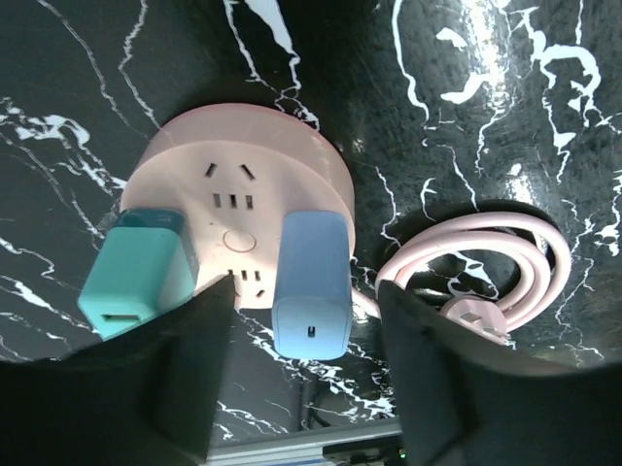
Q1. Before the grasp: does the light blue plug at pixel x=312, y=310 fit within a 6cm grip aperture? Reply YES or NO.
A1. YES

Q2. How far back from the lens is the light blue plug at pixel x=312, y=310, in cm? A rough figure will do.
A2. approx. 13cm

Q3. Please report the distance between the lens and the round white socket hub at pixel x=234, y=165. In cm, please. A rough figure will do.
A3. approx. 14cm

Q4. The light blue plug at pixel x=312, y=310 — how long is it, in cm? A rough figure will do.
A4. approx. 6cm

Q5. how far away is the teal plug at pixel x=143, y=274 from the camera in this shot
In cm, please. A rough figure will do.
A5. approx. 13cm

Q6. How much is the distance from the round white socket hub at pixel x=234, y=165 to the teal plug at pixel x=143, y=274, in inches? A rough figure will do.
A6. approx. 2in

